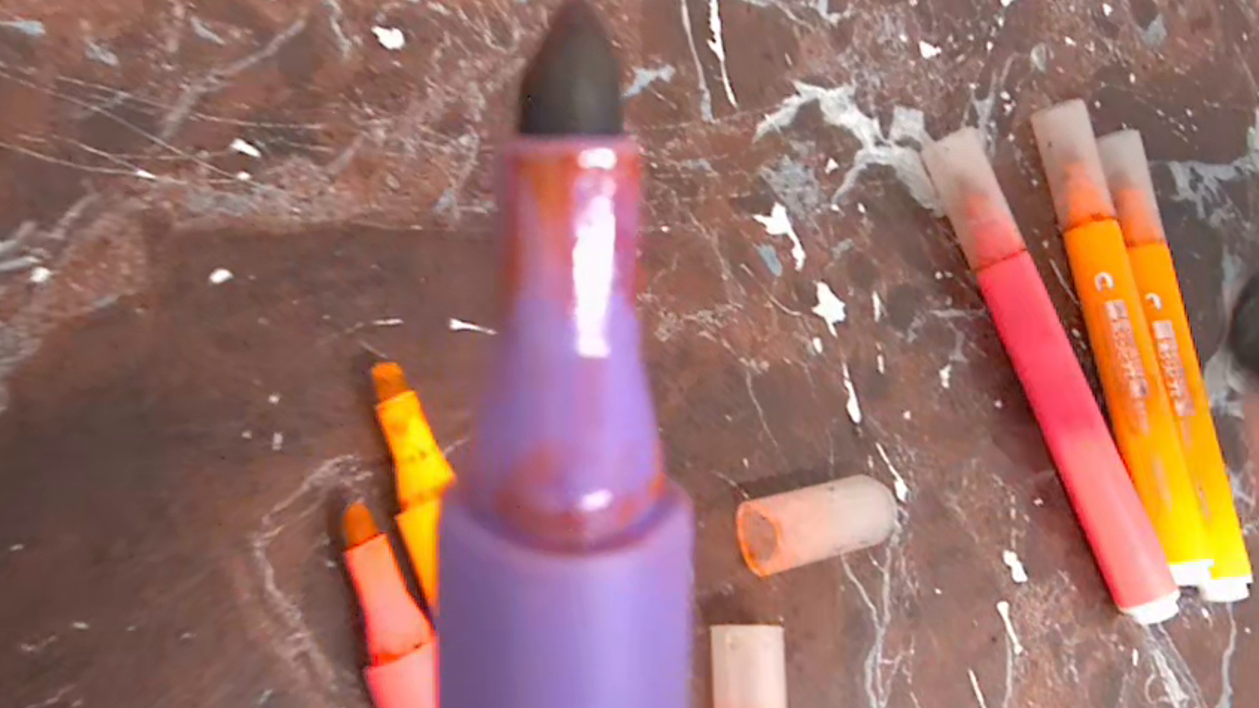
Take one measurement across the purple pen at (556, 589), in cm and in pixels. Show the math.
Actual span ≈ 1.3 cm
Endpoints: (448, 588), (692, 592)
Span in pixels = √((692 - 448)² + (592 - 588)²) = 244 px
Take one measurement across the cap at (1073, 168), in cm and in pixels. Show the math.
Actual span ≈ 3.5 cm
Endpoints: (1055, 105), (1088, 221)
Span in pixels = √((1088 - 1055)² + (221 - 105)²) = 121 px
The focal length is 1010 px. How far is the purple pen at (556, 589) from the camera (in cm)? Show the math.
Distance = focal length × actual span / span in pixels = 1010 × 1.3 / 244 = 5.4 cm
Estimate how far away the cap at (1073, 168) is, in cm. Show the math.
Distance = focal length × actual span / span in pixels = 1010 × 3.5 / 121 = 29.2 cm
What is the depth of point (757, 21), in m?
0.28
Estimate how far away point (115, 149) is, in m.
0.19
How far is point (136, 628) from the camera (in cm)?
17.2
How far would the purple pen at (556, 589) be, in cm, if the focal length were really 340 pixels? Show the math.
Distance = focal length × actual span / span in pixels = 340 × 1.3 / 244 = 1.8 cm
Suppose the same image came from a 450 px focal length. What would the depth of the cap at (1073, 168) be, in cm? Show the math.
Distance = focal length × actual span / span in pixels = 450 × 3.5 / 121 = 13.0 cm
